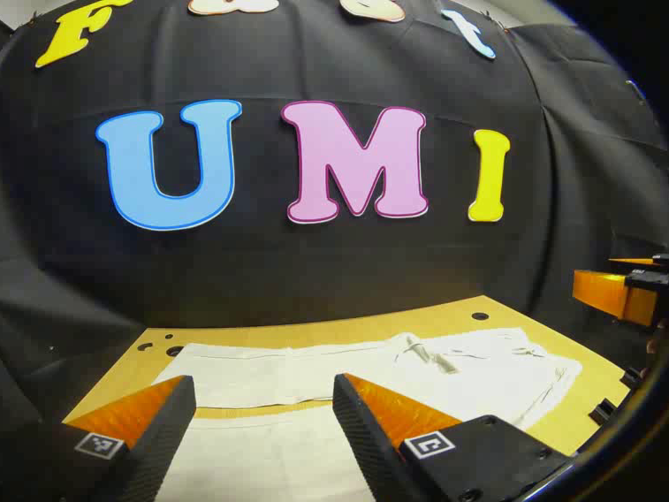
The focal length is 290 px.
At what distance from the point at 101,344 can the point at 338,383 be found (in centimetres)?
87.9

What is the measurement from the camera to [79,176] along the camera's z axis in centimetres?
45.4

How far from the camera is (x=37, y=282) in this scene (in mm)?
467

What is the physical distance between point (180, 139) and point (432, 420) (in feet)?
2.206

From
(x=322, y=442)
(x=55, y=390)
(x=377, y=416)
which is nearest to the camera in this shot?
(x=377, y=416)

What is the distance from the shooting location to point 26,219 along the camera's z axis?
421 mm

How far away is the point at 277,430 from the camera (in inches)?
14.59

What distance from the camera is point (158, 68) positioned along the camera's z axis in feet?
1.428

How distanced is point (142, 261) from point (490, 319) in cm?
100.7

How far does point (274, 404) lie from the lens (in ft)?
1.439

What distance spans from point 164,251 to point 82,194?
282 mm

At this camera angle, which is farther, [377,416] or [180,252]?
[180,252]

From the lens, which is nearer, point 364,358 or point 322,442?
point 322,442

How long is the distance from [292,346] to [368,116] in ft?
2.205

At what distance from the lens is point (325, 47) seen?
53.1 cm

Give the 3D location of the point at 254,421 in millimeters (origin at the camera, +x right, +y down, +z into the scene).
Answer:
(-117, 333, 390)

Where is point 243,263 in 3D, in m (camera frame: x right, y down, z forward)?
(-0.220, 0.036, 0.660)

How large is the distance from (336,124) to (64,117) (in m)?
0.699

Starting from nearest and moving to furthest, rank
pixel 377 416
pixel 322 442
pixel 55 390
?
pixel 377 416, pixel 322 442, pixel 55 390

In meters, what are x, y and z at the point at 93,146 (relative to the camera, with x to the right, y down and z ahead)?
(-0.551, -0.297, 0.445)

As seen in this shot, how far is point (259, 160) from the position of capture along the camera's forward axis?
0.587 m

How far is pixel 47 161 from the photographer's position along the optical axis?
402 mm

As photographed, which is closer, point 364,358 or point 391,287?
point 364,358
